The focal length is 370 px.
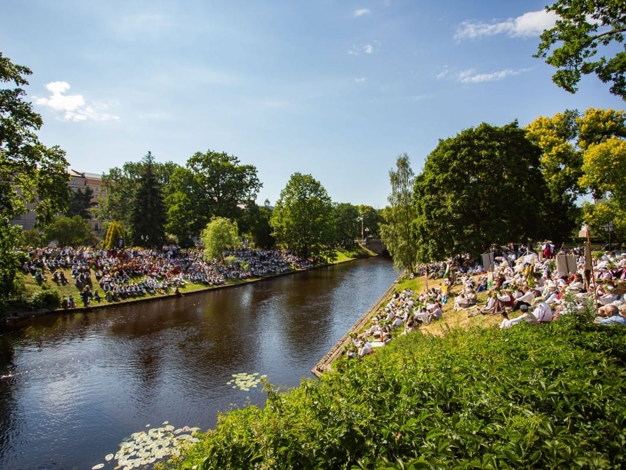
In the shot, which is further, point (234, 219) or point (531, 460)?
point (234, 219)

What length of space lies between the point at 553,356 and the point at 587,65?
9.90m

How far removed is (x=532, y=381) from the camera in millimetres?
5239

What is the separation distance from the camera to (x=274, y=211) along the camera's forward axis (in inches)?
2673

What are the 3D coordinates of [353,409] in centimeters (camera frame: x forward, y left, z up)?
(516, -56, -243)

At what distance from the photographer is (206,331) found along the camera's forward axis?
74.9 feet

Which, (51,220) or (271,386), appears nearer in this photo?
(271,386)

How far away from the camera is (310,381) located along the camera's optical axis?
23.1 ft

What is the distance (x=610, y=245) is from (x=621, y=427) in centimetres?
3207

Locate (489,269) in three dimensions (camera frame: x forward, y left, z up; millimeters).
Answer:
(23027, -10811, -2123)

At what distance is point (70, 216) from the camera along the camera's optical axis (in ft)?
248

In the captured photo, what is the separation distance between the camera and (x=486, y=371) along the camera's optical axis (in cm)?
600

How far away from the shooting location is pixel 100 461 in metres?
10.2

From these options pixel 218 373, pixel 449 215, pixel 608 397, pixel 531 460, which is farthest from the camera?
pixel 449 215

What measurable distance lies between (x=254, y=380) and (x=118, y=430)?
536 centimetres

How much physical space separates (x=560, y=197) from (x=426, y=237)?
15.7 metres

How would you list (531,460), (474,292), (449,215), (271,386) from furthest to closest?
1. (449,215)
2. (474,292)
3. (271,386)
4. (531,460)

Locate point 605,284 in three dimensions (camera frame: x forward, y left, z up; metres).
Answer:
(12.91, -9.91, -1.67)

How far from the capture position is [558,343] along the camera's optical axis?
718 cm

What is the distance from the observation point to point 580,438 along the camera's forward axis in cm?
399

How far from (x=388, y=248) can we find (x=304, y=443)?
33.9 m

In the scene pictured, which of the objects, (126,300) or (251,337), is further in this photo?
(126,300)

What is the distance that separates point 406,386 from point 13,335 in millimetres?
24167
